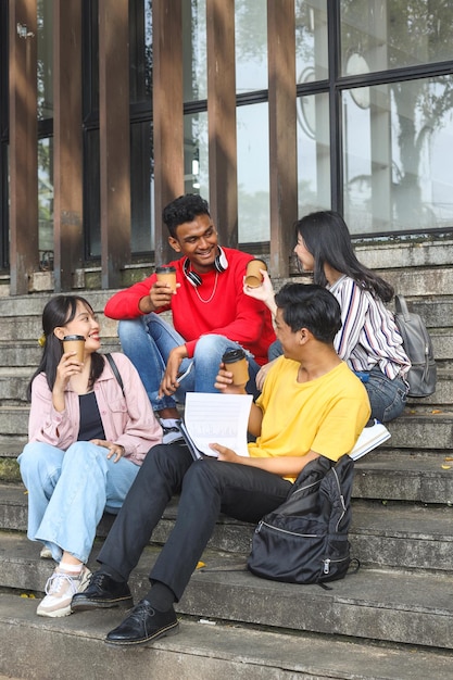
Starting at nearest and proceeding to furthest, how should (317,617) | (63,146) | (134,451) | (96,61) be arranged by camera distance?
(317,617), (134,451), (63,146), (96,61)

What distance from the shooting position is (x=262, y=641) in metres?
3.74

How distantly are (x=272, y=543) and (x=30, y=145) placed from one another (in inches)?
226

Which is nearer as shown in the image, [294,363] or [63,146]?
[294,363]

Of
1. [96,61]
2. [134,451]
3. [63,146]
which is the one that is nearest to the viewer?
[134,451]

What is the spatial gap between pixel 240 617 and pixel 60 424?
4.38 feet

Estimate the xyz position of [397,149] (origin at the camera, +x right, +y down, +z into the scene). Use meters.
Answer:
(1.57, -1.75, 8.80)

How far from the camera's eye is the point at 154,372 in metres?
5.20

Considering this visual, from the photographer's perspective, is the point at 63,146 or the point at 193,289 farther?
the point at 63,146

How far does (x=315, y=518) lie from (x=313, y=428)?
0.39m

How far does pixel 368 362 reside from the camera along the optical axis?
15.4ft

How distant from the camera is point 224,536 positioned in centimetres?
438

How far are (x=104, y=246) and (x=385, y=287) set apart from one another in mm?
3701

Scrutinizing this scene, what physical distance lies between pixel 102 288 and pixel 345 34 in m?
3.37

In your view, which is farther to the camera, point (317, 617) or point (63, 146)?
point (63, 146)

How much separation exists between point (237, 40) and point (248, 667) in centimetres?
719

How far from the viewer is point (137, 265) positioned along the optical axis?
8008mm

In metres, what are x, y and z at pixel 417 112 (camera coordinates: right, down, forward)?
(1.73, -2.06, 8.66)

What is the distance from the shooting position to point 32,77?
8.67 metres

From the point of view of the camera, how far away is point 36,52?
343 inches

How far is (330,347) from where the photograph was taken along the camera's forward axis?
13.8 feet

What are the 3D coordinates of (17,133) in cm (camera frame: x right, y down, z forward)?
(-187, -185, 855)

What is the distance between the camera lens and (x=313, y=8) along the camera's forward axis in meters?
9.02
